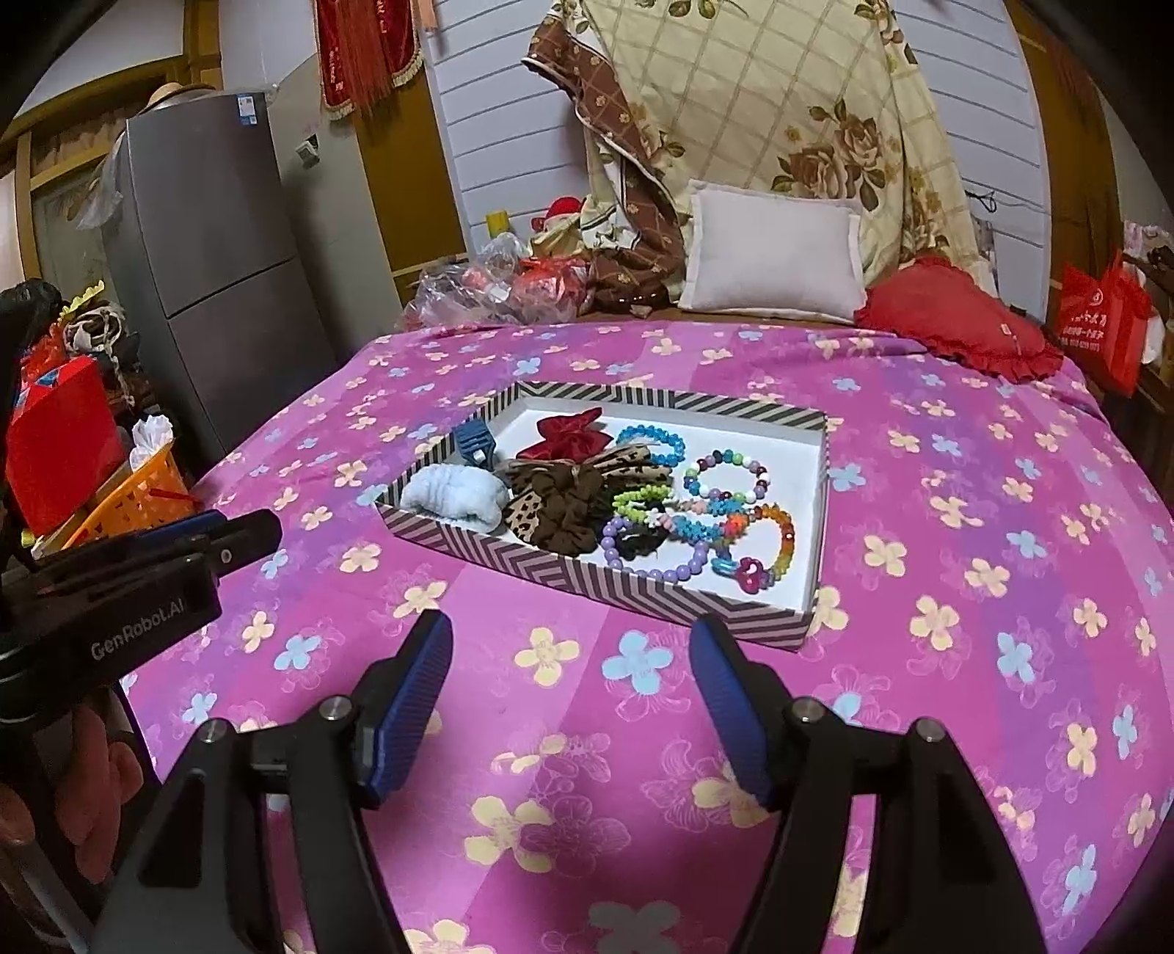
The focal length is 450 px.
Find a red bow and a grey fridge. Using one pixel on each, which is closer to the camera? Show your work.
Red bow: at (569, 435), depth ≈ 41.1 cm
Grey fridge: at (230, 312), depth ≈ 97.6 cm
Depths: 41.1 < 97.6
Answer: red bow
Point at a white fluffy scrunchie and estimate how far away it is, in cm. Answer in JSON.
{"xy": [458, 494], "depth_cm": 34.0}
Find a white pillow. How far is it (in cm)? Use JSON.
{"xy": [764, 253], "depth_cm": 77.5}
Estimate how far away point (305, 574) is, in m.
0.35
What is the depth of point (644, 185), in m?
0.83
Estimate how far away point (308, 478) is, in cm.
48.9
